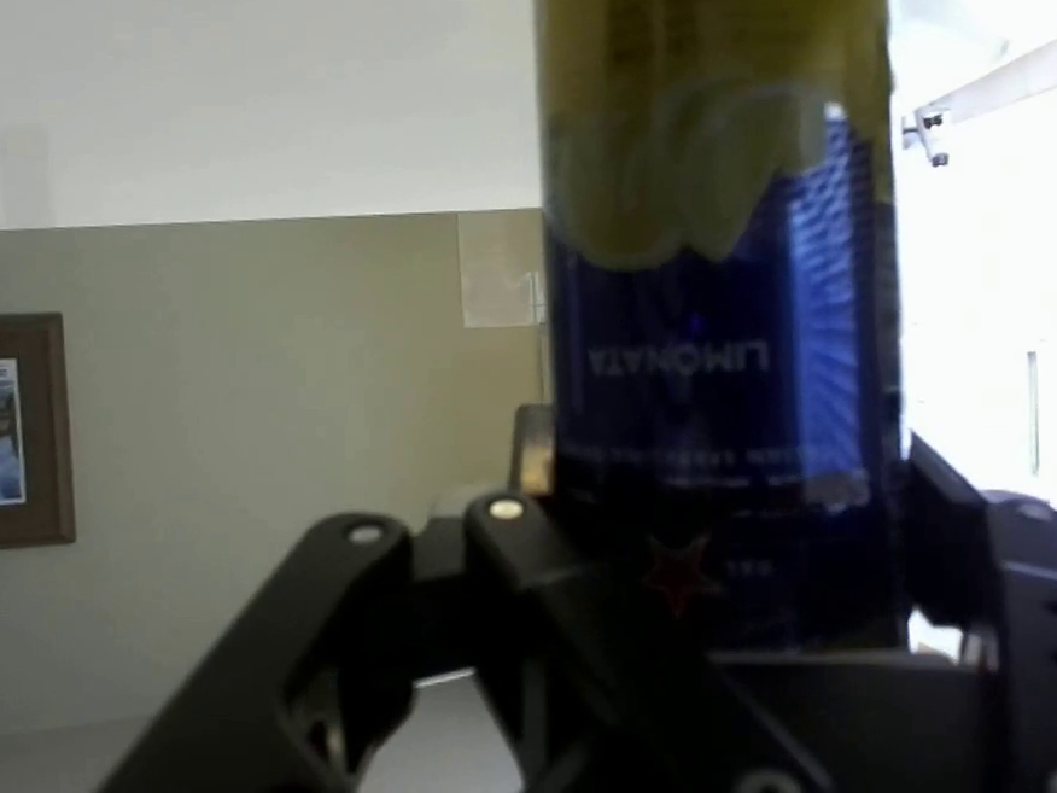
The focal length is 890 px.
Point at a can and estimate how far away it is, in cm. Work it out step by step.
Pixel: (712, 22)
Endpoints: (548, 291), (895, 280)
Span in pixels = √((895 - 548)² + (291 - 280)²) = 347 px
True span ≈ 5.1 cm
Distance = focal length · true span / span in pixels = 890 · 5.1 / 347 = 13.1 cm
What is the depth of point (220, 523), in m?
2.153
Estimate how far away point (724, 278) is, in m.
0.121
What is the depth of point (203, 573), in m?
2.133
